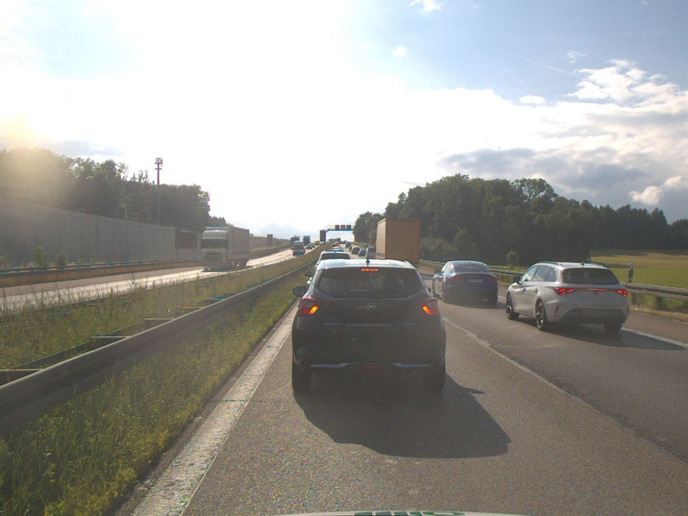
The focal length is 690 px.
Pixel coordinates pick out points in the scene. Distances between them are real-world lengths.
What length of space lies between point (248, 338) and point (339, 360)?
485 centimetres

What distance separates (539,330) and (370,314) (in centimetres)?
832

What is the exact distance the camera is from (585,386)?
8070 mm

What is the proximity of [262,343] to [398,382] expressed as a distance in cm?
451

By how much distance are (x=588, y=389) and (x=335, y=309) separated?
10.3 ft

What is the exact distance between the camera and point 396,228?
5085cm

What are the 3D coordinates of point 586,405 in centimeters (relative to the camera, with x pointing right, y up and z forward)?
(249, -145, 707)

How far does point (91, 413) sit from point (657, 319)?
16.0 m

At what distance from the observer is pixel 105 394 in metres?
6.09

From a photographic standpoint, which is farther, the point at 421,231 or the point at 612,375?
the point at 421,231

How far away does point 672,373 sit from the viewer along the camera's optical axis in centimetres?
919

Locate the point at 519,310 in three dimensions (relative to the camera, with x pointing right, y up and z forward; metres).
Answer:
(4.33, -1.23, 16.93)

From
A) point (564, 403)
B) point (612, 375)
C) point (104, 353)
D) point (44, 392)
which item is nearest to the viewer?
point (44, 392)

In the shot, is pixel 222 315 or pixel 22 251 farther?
pixel 22 251

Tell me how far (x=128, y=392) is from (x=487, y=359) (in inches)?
243

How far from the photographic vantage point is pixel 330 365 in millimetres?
7382

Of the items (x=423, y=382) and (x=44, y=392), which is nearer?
(x=44, y=392)

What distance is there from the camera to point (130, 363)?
21.9 feet

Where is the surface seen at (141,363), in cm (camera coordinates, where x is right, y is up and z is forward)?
(-194, -97, 676)

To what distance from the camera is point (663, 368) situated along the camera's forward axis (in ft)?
32.0

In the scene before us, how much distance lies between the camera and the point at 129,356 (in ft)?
22.1

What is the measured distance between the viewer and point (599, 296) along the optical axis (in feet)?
45.5

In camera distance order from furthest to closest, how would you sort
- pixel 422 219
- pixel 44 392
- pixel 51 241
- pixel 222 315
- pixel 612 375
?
pixel 51 241 → pixel 422 219 → pixel 222 315 → pixel 612 375 → pixel 44 392
